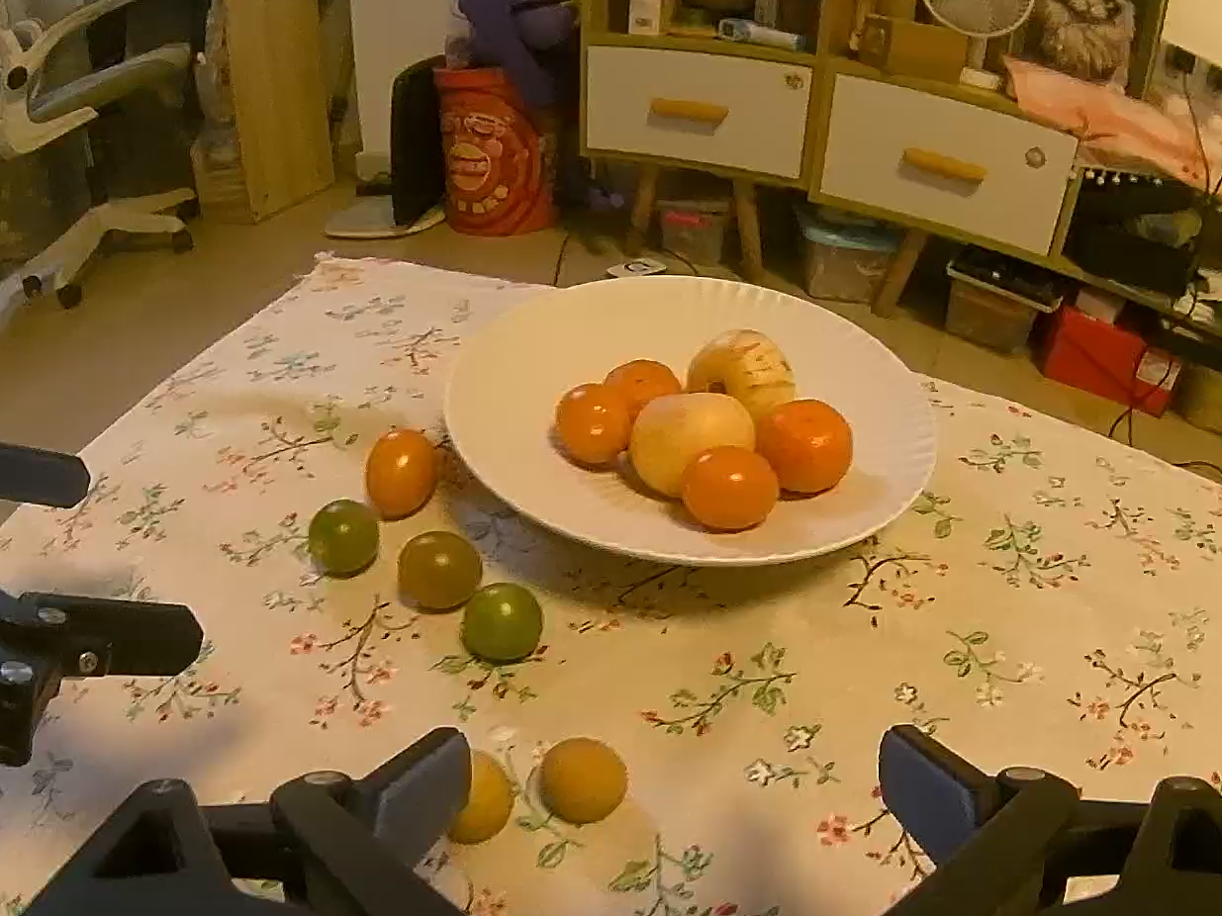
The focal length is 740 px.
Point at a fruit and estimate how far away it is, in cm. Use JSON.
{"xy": [678, 427], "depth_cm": 27.7}
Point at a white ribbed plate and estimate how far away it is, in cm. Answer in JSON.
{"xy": [557, 342], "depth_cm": 34.5}
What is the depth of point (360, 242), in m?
1.278
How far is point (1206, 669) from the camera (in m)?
0.256
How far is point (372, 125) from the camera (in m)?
1.450
